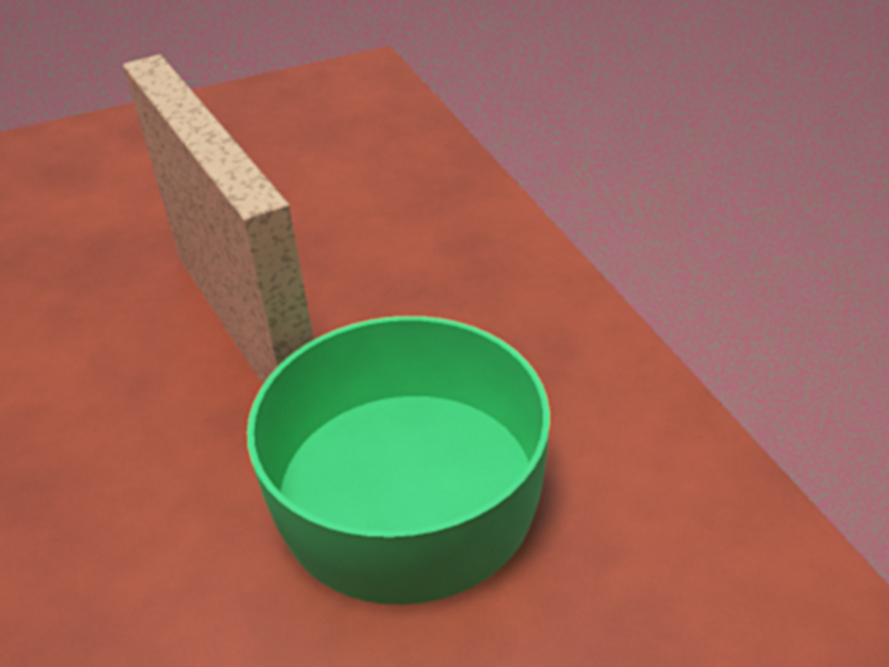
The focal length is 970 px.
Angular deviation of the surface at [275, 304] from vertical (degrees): 0 deg
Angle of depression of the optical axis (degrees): 42 deg
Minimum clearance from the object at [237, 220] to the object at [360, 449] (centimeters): 0.6cm
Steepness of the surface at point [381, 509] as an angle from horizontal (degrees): 0 deg
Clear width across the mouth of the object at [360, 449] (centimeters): 11.7cm
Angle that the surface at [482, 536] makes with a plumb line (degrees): 2 deg
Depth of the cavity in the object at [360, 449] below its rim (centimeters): 4.6cm
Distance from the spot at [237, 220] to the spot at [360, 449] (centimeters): 11.7cm
